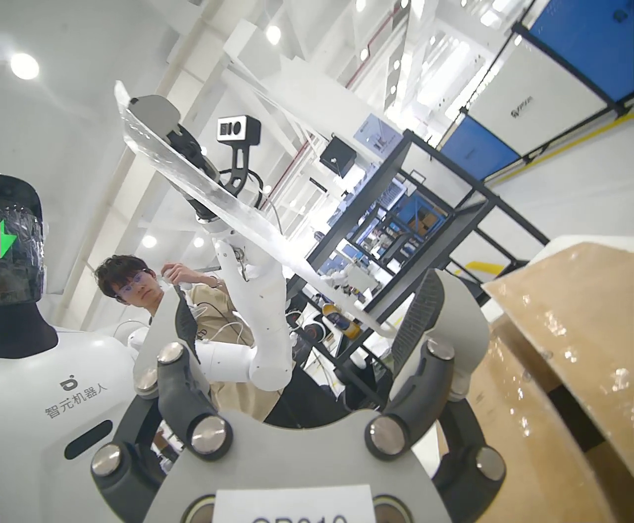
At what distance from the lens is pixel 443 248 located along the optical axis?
79.2 centimetres

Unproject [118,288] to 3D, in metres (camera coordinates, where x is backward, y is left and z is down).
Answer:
(-0.876, 0.690, 0.093)

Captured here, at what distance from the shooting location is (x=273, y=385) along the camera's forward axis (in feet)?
1.83

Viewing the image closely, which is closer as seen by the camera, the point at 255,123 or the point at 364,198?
the point at 255,123

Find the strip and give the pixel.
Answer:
[237, 212]

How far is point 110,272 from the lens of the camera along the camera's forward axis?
871mm

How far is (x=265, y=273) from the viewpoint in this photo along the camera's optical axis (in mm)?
453

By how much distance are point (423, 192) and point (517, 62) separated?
1.98m

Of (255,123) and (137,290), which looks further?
(137,290)

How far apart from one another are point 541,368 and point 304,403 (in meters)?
0.72

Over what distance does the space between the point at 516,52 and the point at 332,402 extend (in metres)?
2.94

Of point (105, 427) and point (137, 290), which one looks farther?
point (137, 290)

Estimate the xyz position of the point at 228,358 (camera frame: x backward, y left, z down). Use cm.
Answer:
(-55.4, 17.9, 21.7)

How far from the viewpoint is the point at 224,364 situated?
1.800 ft

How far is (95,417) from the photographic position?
0.32 meters

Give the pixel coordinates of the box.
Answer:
(568, 356)

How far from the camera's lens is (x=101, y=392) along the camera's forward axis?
346 mm

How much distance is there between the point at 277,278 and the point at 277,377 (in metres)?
0.24

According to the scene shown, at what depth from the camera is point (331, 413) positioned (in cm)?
83.2
